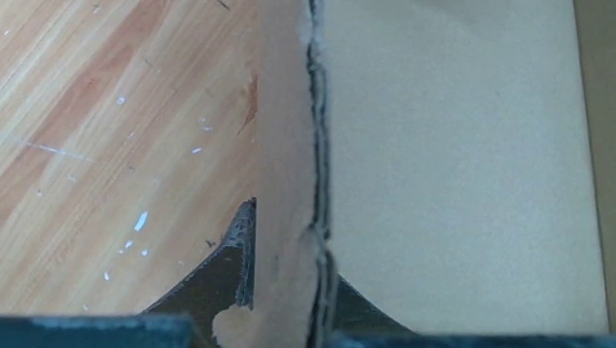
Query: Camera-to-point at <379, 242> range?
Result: 23.7cm
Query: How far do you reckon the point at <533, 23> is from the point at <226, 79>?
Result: 14.7cm
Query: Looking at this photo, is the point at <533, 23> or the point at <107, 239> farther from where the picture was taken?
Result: the point at <533, 23>
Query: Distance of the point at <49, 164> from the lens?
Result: 23.2cm
